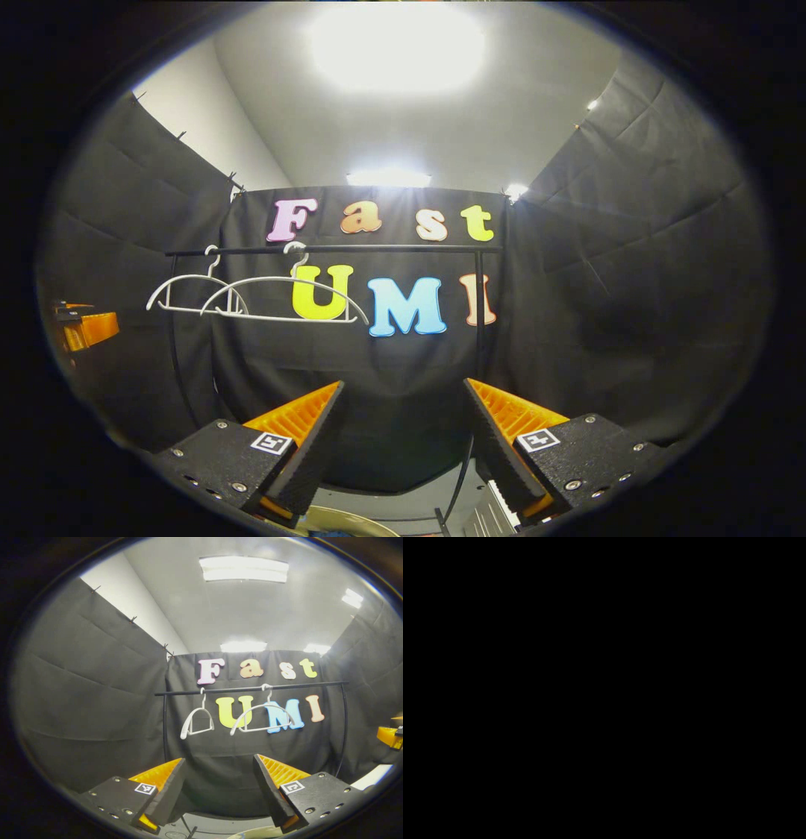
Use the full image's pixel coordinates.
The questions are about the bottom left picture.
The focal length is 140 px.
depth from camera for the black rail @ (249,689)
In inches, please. about 20.2 inches
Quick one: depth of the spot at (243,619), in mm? about 2102 millimetres
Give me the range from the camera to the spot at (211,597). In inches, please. about 66.0 inches
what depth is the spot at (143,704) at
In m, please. about 1.076 metres
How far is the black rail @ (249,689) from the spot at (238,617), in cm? about 218.7 centimetres
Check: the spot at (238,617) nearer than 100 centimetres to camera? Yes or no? no
